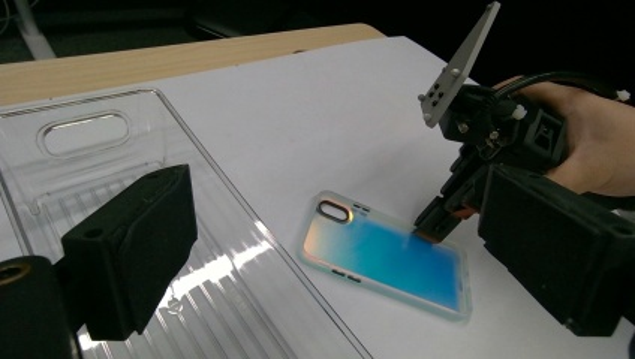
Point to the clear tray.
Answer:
[90, 163]

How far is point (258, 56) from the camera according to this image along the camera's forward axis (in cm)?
47.6

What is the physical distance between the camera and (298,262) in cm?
24.9

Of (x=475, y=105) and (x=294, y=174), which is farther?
(x=294, y=174)

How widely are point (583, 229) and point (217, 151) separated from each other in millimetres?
282

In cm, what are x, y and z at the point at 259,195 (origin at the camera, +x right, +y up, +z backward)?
(-4.9, -1.4, -28.2)

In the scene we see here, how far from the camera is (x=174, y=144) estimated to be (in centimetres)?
26.2

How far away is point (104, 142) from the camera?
0.860ft

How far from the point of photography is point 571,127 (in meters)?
0.212

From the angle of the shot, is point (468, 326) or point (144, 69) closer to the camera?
point (468, 326)

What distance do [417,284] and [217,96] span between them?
0.278 metres

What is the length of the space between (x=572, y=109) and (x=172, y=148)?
29.4 cm

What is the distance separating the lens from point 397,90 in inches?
19.17

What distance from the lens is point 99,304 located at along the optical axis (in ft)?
0.204

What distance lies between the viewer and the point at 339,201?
303 millimetres

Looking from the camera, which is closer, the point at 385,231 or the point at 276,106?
the point at 385,231

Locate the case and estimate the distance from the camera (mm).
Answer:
(385, 253), 278 mm

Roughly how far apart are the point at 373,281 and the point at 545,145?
154 millimetres

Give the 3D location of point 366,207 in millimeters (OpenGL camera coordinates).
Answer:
(48, -27, -307)
